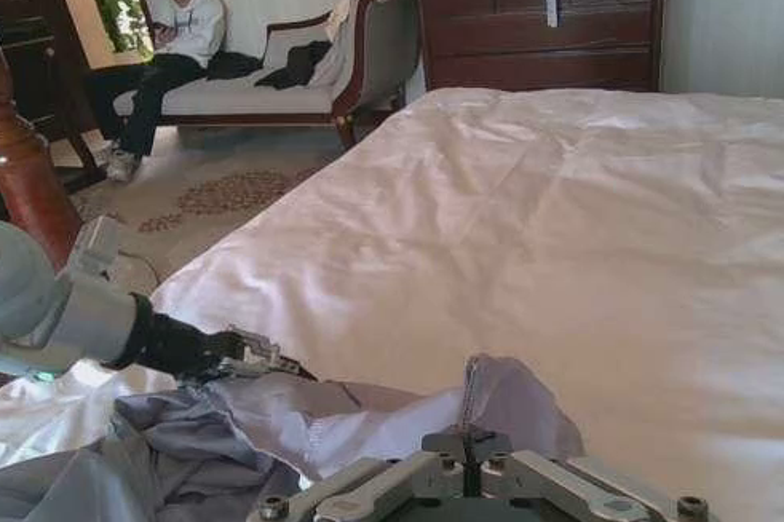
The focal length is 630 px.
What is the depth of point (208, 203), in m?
3.101
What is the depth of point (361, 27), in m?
2.989
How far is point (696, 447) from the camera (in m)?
0.542
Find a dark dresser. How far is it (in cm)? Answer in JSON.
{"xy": [489, 39], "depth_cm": 306.1}
